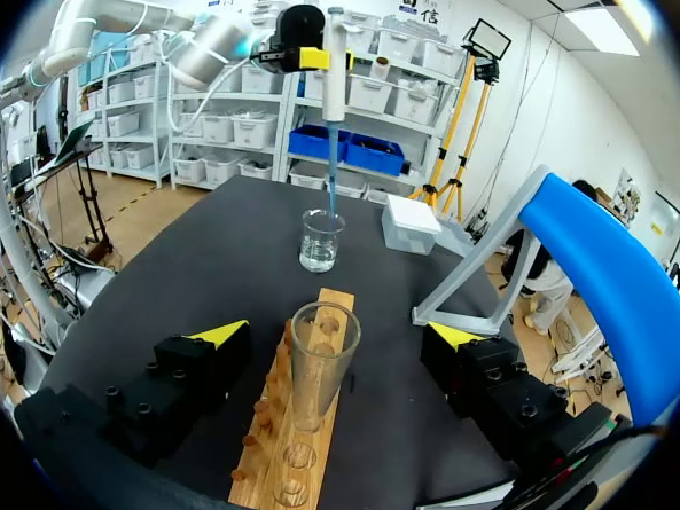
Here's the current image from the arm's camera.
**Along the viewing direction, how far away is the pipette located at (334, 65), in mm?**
201 millimeters

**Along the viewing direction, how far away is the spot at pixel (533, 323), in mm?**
1368 millimeters

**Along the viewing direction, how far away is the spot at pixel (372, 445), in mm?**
193 millimeters

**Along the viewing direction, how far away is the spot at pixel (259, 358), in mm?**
254 millimeters

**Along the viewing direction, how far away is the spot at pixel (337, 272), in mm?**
403 millimeters

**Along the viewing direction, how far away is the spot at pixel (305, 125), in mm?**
1926 millimeters

